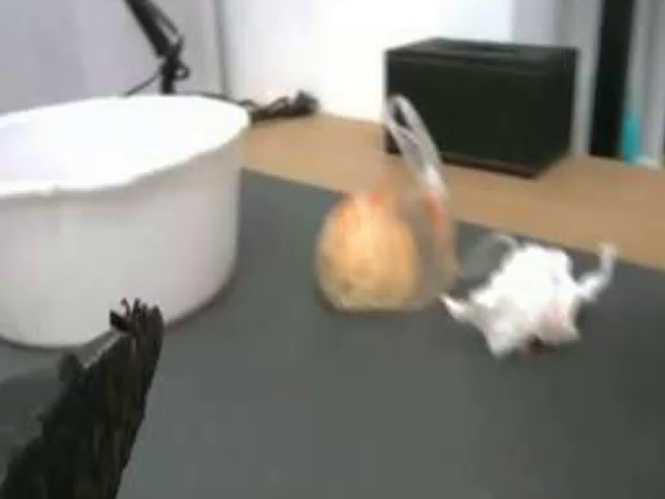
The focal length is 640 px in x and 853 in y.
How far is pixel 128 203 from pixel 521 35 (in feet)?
1.95

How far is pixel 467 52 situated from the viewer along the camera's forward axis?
737 millimetres

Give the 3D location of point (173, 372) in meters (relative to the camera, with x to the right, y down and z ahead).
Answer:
(-0.097, 0.057, 0.393)

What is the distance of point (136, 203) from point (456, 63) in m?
0.44

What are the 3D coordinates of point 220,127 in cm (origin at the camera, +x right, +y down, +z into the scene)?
(-9.0, -7.3, 53.2)

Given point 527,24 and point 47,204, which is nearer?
point 47,204

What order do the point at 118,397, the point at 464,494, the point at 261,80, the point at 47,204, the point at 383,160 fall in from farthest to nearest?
the point at 261,80, the point at 383,160, the point at 47,204, the point at 464,494, the point at 118,397

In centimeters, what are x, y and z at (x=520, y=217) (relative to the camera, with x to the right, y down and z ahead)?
(17.4, -2.2, 57.9)

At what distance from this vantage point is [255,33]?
3.548 ft

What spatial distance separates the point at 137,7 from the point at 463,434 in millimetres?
766

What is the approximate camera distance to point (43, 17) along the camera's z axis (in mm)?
1171

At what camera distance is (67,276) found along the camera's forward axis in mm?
414

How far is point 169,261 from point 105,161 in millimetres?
186

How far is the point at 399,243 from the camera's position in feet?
1.44

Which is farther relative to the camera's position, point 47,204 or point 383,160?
point 383,160

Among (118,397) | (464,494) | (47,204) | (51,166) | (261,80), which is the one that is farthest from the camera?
(261,80)

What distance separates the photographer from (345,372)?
1.251 ft

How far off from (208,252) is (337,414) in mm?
156

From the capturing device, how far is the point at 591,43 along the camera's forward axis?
979mm

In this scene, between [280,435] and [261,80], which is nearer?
[280,435]

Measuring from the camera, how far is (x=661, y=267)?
0.47m

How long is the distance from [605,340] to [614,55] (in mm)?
570

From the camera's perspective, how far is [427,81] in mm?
750
